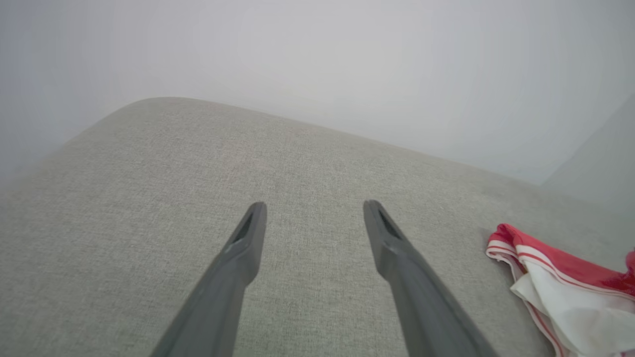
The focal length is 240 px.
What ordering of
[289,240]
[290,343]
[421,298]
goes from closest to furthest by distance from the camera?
[421,298] < [290,343] < [289,240]

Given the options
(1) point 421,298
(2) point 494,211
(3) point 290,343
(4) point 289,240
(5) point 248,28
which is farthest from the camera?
(5) point 248,28

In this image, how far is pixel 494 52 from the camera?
503 millimetres

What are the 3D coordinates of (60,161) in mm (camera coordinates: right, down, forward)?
(-266, -8, 245)

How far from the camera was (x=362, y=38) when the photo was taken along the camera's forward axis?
1.616ft

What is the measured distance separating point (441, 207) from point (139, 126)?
1.344 ft

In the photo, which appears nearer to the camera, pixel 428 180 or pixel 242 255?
pixel 242 255

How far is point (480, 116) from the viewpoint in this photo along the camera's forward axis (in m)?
0.591

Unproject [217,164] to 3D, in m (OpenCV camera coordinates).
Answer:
(-0.112, -0.006, 0.279)

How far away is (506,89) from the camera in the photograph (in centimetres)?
55.1

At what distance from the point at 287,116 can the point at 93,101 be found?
1.550 feet

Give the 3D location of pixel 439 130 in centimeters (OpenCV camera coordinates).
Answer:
(31.8, -10.2, 61.1)

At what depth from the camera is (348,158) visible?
0.347m

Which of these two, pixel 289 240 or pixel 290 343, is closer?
pixel 290 343

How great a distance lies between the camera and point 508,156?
2.158 feet

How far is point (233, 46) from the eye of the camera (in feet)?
1.641

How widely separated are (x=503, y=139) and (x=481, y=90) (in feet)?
0.559

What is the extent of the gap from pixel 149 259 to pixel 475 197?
1.266 feet

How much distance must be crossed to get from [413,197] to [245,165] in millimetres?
210

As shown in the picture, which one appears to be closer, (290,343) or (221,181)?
(290,343)

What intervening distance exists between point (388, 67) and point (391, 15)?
0.098 meters

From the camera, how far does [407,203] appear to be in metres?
0.289

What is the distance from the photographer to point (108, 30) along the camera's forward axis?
0.479 meters
